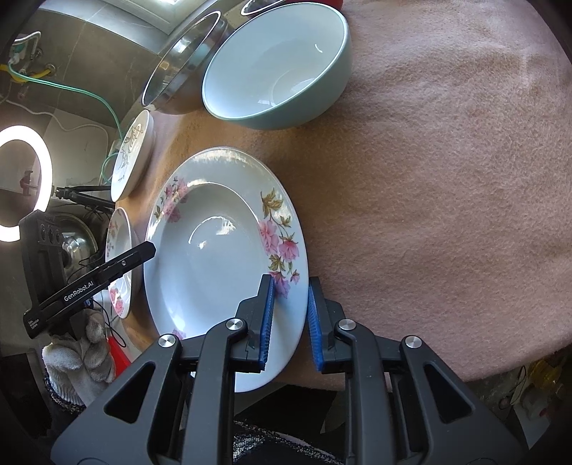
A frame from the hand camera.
Depth estimate for pixel [462, 181], please. Use millimetres.
Answer: 94 millimeters
Report the depth value at pixel [322, 376]. Use millimetres.
Answer: 123 millimeters
pixel [285, 234] further from lens than pixel [238, 254]
(yes/no)
Answer: no
Estimate how far from the lens pixel [234, 251] is. Use millimetres.
Answer: 164 millimeters
Please tell me the depth of pixel [212, 172] as seen from the camera. Use millimetres.
Answer: 162 millimeters
Report the depth value at pixel [256, 322]. Use millimetres.
Answer: 84 millimeters
